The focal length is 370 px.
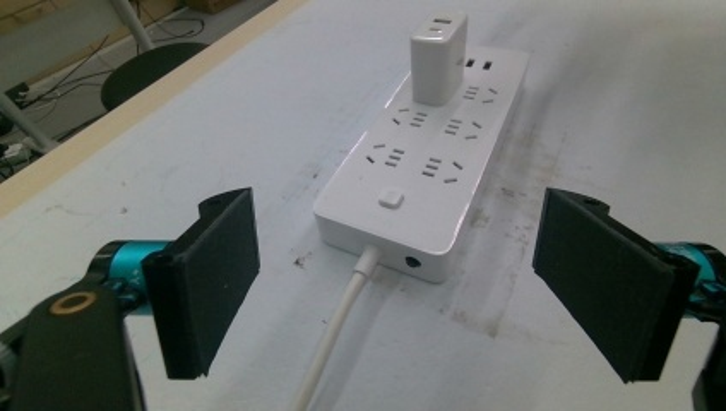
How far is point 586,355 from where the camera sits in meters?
0.18

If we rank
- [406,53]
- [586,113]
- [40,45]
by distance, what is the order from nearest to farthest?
[586,113] → [406,53] → [40,45]

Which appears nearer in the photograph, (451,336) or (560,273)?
(560,273)

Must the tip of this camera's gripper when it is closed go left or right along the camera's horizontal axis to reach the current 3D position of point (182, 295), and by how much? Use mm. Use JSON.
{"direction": "left", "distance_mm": 43}

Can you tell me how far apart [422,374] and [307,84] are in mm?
287

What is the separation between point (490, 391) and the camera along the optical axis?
0.571 feet

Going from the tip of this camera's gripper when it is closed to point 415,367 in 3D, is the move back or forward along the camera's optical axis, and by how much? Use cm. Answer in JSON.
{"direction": "forward", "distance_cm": 7.1}

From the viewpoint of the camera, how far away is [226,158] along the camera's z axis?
30.9 cm

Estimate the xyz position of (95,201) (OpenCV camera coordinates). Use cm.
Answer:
(-21.5, -0.4, 29.5)

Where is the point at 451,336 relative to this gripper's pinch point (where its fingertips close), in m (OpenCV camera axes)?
(0.036, 0.061, 0.079)

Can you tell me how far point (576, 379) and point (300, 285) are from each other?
15.0cm

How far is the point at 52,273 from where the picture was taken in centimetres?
25.2

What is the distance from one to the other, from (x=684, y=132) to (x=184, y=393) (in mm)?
364

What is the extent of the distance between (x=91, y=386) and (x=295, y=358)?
0.16 metres

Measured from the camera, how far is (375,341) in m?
0.20

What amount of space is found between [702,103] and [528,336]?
0.25 metres

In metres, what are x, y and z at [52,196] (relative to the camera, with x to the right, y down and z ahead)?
(-0.258, -0.008, 0.306)

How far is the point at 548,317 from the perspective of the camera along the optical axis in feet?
0.63

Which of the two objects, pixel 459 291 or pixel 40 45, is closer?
pixel 459 291

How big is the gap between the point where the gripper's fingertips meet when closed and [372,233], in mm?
92

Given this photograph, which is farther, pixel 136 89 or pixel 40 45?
pixel 40 45

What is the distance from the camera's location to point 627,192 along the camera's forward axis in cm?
23.8

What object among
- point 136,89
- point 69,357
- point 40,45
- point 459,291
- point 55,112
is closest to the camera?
point 69,357

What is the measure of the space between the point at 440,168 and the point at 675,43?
291 millimetres

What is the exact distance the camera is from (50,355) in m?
0.05

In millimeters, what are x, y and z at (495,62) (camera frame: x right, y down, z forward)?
(107, -116, 301)

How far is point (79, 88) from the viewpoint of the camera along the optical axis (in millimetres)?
1836
